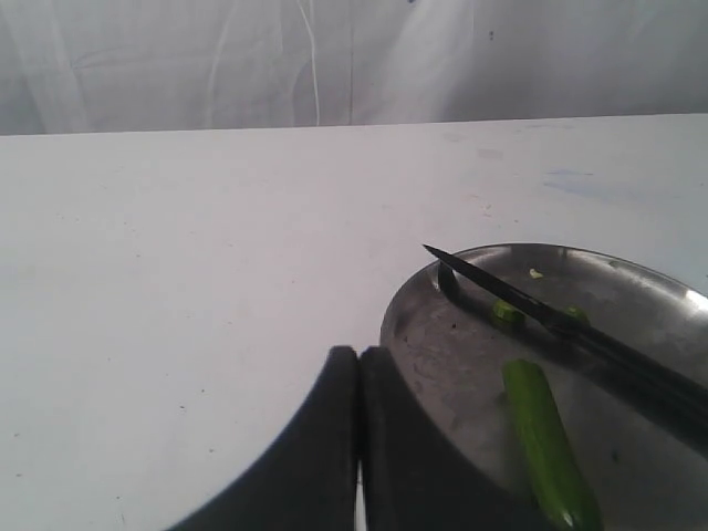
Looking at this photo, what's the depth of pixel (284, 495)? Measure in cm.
I'd estimate 6.6 cm.
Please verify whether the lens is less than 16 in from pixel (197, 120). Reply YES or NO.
NO.
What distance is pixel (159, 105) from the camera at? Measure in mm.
It's about 751 mm away.
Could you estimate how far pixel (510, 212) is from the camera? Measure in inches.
Maybe 21.1 in.
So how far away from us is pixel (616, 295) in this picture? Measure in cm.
Its depth is about 39.6 cm.
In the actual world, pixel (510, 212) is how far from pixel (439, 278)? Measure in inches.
Straight line: 6.5 in.
